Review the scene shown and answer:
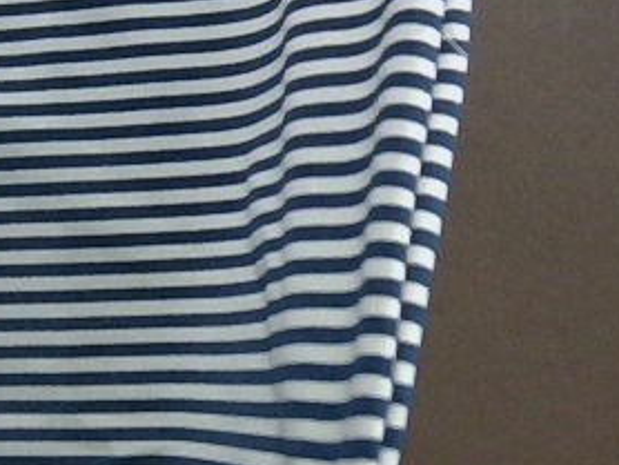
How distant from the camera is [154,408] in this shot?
0.687 feet

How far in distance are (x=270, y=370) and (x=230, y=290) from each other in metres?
0.02

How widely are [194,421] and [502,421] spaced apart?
0.07 meters

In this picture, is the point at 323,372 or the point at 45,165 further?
the point at 45,165

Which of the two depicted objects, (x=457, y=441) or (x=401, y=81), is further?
(x=457, y=441)

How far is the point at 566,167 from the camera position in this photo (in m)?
0.23

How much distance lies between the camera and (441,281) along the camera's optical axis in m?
0.23

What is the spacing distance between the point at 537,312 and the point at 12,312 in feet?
0.37

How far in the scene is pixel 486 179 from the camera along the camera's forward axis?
230mm

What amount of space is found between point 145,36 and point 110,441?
0.09m

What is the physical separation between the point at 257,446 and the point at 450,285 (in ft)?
0.19

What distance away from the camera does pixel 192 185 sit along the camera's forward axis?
0.22m

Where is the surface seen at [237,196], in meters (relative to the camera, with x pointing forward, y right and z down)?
(0.214, -0.015, -0.007)

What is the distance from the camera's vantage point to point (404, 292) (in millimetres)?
185

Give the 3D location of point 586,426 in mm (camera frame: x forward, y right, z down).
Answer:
(226, 59, 41)

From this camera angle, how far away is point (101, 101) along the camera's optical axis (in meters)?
0.22

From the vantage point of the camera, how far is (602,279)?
8.92 inches

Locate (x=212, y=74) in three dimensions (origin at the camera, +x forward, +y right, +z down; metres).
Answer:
(0.221, -0.021, -0.034)

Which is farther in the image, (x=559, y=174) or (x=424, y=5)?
(x=559, y=174)

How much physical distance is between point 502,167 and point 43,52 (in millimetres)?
105

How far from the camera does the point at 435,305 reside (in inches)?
9.06
